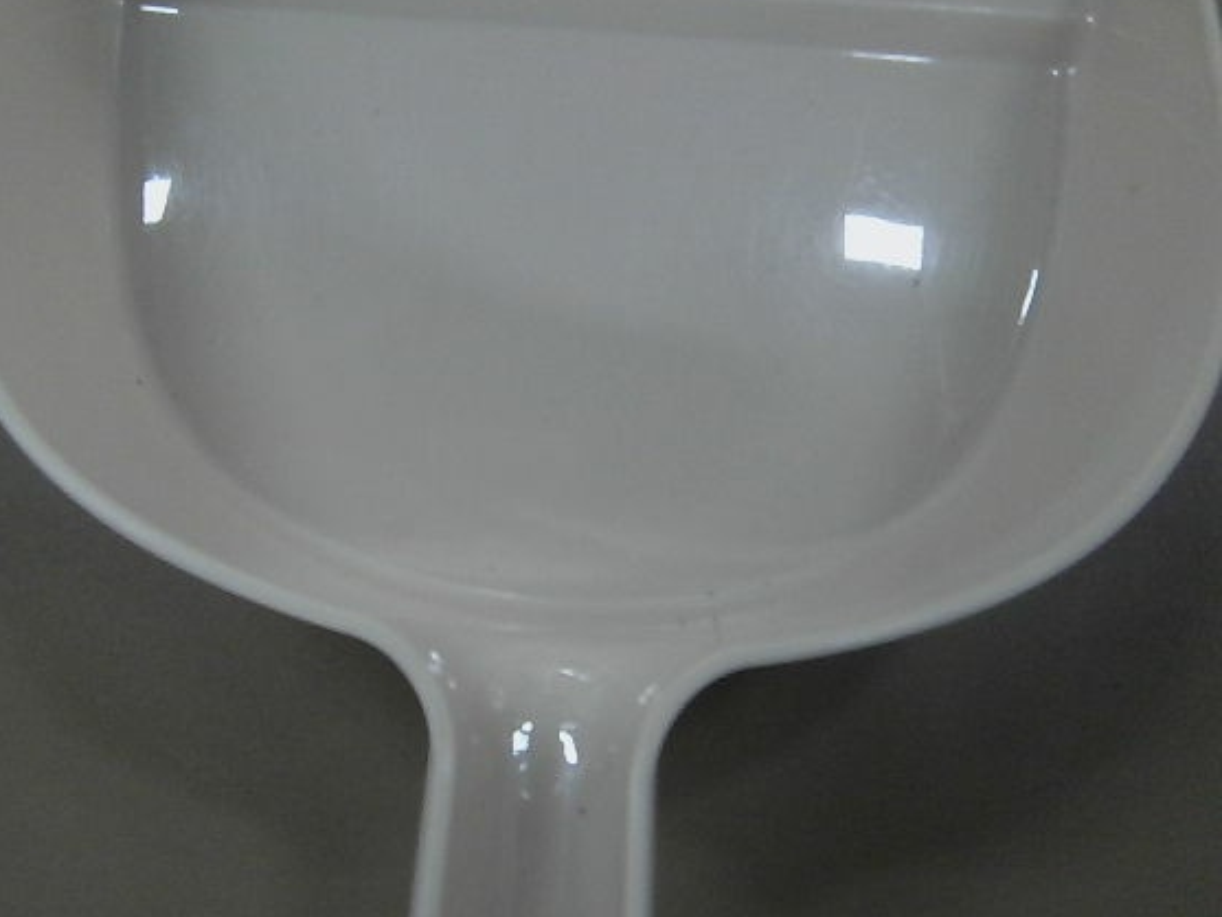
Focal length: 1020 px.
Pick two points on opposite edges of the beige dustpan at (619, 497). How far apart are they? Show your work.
Real size ≈ 17.2 cm
Opposite edges: (73, 497), (1148, 497)
Size in the image = 1148 − 73 = 1075 px
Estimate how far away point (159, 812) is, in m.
0.197
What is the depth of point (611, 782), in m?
0.176
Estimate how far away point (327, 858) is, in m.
0.195
